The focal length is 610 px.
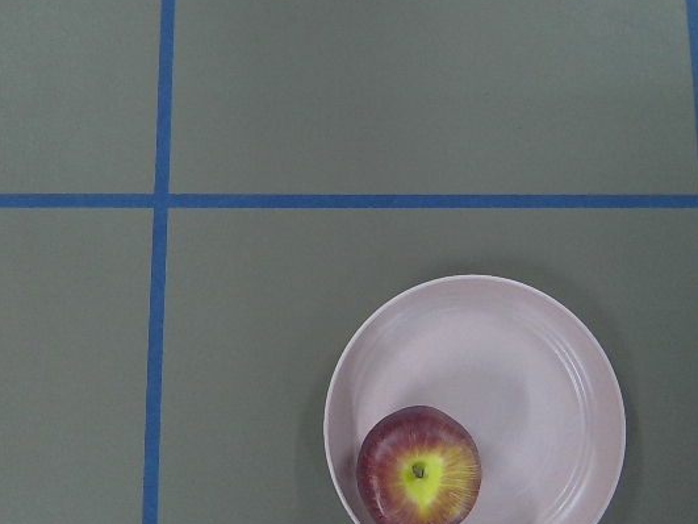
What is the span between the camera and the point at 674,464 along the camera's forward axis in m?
0.415

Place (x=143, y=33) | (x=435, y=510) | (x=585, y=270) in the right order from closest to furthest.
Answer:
1. (x=435, y=510)
2. (x=585, y=270)
3. (x=143, y=33)

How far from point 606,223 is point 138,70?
363mm

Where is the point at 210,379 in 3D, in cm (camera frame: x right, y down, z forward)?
(-9.6, 8.2, 42.8)

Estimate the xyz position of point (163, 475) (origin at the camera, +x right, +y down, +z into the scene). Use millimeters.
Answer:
(-126, 146, 419)

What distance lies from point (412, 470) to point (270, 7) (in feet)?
1.144

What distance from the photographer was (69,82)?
46.2 cm

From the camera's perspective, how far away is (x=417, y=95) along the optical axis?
458 millimetres

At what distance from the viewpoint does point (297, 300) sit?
436mm

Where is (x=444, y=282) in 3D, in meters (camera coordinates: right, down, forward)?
(0.066, 0.014, 0.414)

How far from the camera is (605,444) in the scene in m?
0.402

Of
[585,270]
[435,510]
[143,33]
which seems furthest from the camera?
[143,33]

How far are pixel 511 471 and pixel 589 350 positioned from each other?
0.099 meters

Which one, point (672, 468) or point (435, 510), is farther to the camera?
point (672, 468)

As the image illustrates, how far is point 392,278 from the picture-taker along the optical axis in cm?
43.8

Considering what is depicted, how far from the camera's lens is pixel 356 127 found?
0.455 metres

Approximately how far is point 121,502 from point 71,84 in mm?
301

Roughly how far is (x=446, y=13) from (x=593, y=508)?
0.370m

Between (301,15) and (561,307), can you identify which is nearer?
(561,307)

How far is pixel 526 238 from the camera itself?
0.441m

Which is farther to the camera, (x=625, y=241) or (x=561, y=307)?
(x=625, y=241)

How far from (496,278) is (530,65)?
17.1 cm

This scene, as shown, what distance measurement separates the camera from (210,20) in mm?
468
